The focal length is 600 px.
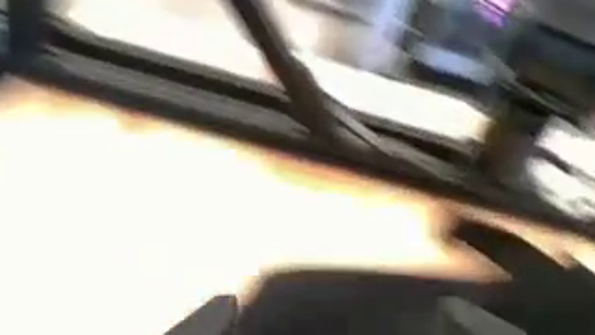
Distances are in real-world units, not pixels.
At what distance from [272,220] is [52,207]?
124mm

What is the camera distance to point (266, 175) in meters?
0.401

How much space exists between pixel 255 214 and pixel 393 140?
0.146 m

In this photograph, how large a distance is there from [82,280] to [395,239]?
0.632 feet

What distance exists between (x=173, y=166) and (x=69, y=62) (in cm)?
11.8

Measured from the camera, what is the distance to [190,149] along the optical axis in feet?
1.310

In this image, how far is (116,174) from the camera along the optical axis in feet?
1.175

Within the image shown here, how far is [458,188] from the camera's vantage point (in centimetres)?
44.2

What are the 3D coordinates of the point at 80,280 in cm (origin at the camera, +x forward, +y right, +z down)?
(28.3, -10.4, 5.4)

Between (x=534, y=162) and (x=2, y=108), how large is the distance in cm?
37.1

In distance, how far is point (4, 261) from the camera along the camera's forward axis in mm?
279

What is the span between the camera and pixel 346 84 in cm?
52.6

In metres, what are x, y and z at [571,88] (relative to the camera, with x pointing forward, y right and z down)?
(0.407, 0.180, -0.051)

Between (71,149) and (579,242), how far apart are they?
0.365 meters

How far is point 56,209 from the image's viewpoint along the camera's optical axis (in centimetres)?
31.9

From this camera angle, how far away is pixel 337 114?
0.437 m

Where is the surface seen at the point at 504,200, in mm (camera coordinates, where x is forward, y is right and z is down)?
(449, 153, 25)

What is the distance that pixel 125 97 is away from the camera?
0.421 meters
